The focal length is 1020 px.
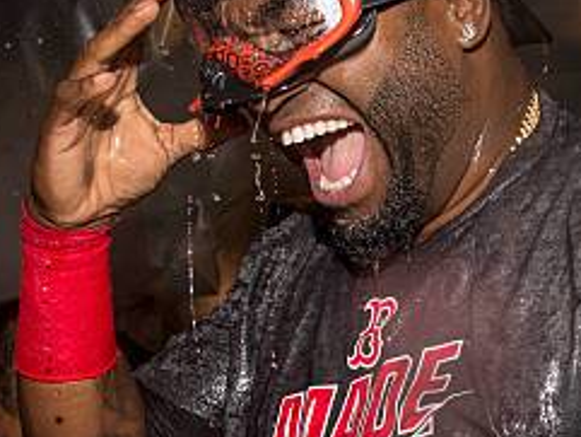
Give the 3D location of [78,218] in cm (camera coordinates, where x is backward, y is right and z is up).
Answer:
(-200, -39, 0)

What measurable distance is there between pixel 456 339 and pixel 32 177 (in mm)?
880

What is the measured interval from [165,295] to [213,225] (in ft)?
2.06

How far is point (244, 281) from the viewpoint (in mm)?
2248

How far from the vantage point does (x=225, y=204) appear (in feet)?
10.00

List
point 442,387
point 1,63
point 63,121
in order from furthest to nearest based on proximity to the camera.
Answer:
1. point 1,63
2. point 63,121
3. point 442,387

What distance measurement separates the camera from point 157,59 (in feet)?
8.99

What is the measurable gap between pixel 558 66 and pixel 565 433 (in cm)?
843

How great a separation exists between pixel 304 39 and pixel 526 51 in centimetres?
716

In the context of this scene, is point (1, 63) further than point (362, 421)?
Yes

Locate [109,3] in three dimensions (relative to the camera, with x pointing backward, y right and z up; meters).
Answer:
(-2.80, -0.46, 0.56)

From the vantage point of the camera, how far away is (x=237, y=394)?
81.6 inches

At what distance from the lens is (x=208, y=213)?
3.08 meters

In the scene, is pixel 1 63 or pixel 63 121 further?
pixel 1 63

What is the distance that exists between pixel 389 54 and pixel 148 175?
0.55 meters

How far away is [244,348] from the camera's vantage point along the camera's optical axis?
83.7 inches

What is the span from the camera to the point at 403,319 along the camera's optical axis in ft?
5.92

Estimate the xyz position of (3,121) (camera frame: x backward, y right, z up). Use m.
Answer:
(-2.88, -0.75, 0.25)

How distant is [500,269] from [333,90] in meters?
0.45

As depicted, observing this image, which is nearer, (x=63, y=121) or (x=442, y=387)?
(x=442, y=387)

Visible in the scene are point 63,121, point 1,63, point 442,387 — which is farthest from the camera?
point 1,63

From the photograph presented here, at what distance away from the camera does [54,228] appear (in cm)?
202

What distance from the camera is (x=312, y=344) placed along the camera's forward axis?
77.6 inches
